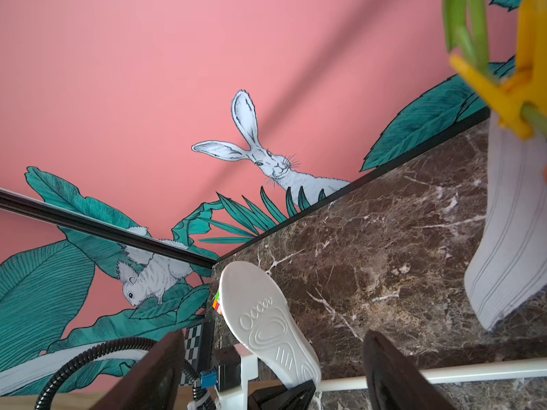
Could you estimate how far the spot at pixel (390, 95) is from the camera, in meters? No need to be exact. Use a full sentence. Along the camera's viewing axis, the spot at pixel (390, 95) is 0.36 meters out.
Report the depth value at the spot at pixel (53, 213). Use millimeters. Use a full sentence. The spot at pixel (53, 213) is at a depth of 629 millimeters.
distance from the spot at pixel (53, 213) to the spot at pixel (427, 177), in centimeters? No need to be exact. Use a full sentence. The distance from the spot at pixel (53, 213) to the spot at pixel (427, 177) is 90 centimeters.
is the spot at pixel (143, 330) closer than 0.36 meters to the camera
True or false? False.
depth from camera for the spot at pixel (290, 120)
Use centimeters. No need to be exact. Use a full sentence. Measured from the camera, the spot at pixel (290, 120) is 40 centimeters away.
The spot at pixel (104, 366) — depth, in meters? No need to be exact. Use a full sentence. The spot at pixel (104, 366) appears at a camera distance of 0.59 meters.
